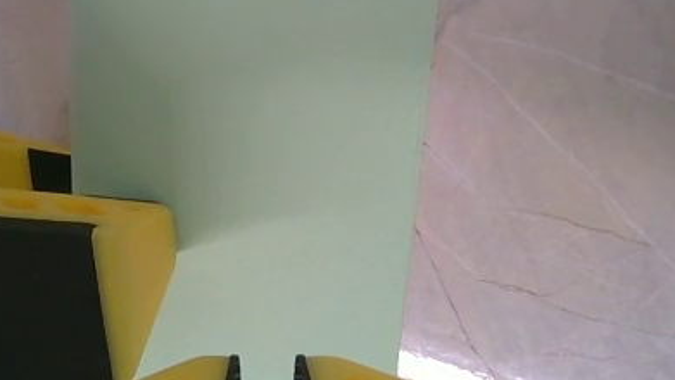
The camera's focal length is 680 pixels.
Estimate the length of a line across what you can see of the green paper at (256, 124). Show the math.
Actual span ≈ 8.5 cm
Edge pixels: (74, 127), (423, 122)
Apparent span = √((423 - 74)² + (127 - 122)²) = 349 px
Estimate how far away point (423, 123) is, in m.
0.14
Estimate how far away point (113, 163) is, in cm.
17.0
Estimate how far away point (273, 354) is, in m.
0.17
